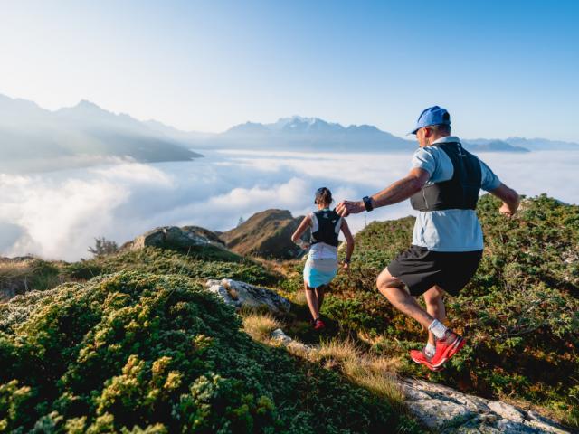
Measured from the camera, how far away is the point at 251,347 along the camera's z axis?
3709 millimetres

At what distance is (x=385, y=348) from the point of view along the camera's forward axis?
18.2 ft

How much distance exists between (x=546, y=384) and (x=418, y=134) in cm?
424

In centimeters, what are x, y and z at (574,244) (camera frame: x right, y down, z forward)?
(717, 69, 796)

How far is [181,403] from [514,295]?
23.4ft

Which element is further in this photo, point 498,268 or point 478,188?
point 498,268

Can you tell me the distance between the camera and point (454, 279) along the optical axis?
399 centimetres

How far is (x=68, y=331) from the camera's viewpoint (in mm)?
2996

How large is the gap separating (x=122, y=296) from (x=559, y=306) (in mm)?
7249

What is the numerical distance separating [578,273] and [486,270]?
5.60 feet

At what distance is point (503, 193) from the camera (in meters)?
4.35

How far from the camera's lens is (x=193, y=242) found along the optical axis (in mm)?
15586

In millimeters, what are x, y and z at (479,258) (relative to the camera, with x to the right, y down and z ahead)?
(2383, 518, 3986)

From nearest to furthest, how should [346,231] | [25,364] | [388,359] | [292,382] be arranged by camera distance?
[25,364], [292,382], [388,359], [346,231]

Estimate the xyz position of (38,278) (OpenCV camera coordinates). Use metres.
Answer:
(-8.26, 2.04, 10.43)

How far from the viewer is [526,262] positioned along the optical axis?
7.72m

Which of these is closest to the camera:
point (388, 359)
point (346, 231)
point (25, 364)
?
point (25, 364)

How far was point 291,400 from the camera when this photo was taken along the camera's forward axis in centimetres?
313

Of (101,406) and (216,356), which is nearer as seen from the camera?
(101,406)

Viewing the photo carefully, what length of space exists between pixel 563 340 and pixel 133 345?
6.82 m

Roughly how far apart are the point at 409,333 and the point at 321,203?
3.17 meters

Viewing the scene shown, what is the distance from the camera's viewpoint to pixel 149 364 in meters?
2.44

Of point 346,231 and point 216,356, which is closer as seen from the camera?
point 216,356
